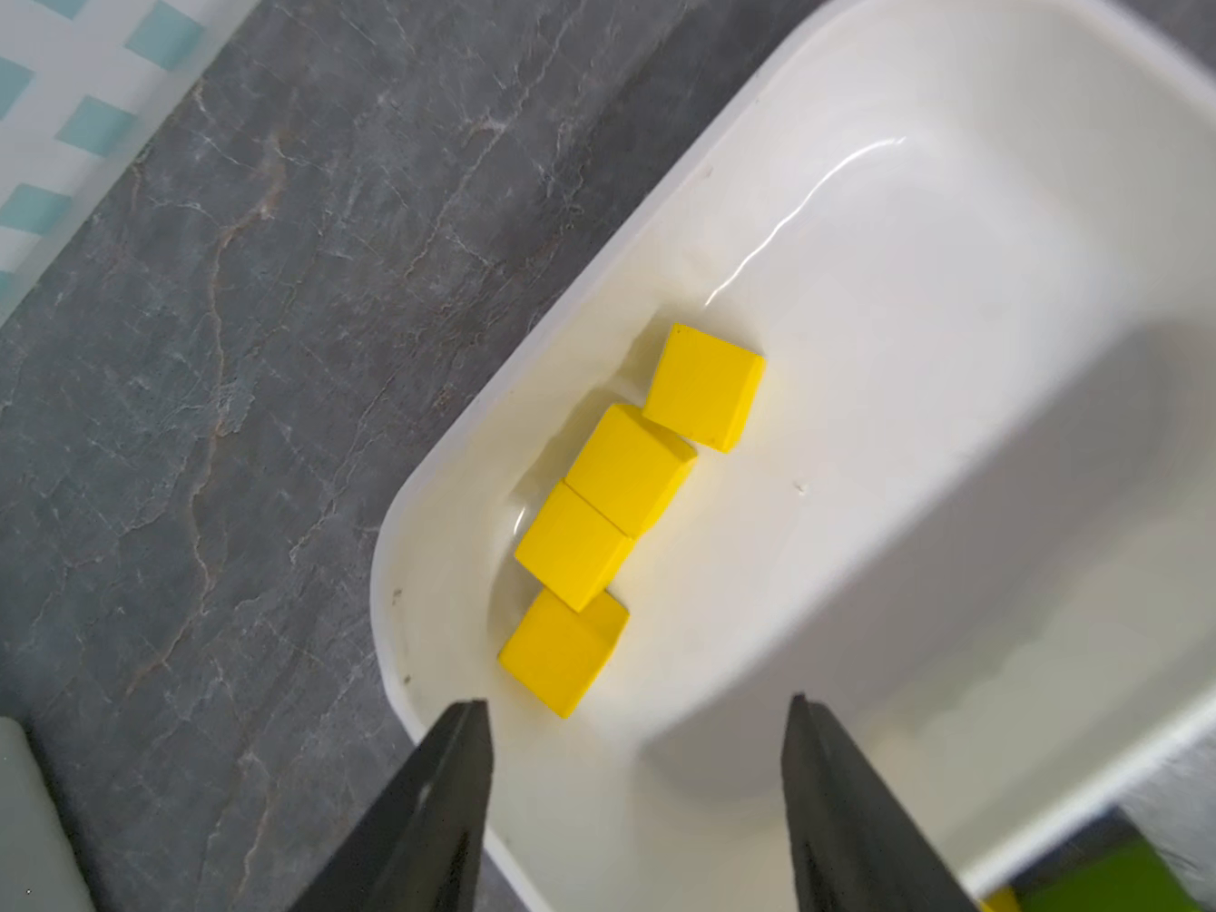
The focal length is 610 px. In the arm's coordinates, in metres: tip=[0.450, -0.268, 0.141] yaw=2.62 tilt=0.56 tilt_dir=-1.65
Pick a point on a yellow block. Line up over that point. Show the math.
Yellow block: at (706, 376)
Going straight down, the gripper lands at: (722, 558)
Offset right in the picture ≈ -0.001 m
Offset up in the picture ≈ 0.060 m
Picture right, in the arm's axes = (cos(yaw), sin(yaw)) = (cos(2.62), sin(2.62)) = (-0.867, 0.498)
Picture up, in the arm's axes = (-sin(yaw), cos(yaw)) = (-0.498, -0.867)
Move = offset right * picture right + offset up * picture up = -0.001 * (-0.867, 0.498) + 0.060 * (-0.498, -0.867) = (-0.029, -0.053) m
Goal = tip + move = (0.450, -0.268) + (-0.029, -0.053) = (0.421, -0.321) m
Distance to move = sqrt((-0.029)^2 + (-0.053)^2) = 0.060 m
Lined up before moving (within 0.02 m)? 0.060 >= 0.02, so no
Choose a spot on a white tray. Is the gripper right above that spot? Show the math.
White tray: at (1099, 459)
Going straight down, the gripper lands at: (722, 558)
Offset right in the picture ≈ 0.114 m
Offset up in the picture ≈ 0.034 m
Picture right, in the arm's axes = (cos(yaw), sin(yaw)) = (cos(2.62), sin(2.62)) = (-0.867, 0.498)
Picture up, in the arm's axes = (-sin(yaw), cos(yaw)) = (-0.498, -0.867)
Move = offset right * picture right + offset up * picture up = 0.114 * (-0.867, 0.498) + 0.034 * (-0.498, -0.867) = (-0.116, 0.027) m
Goal = tip + move = (0.450, -0.268) + (-0.116, 0.027) = (0.334, -0.241) m
Distance to move = sqrt((-0.116)^2 + 0.027^2) = 0.119 m
Lined up (within 0.02 m)? 0.119 >= 0.02, so no
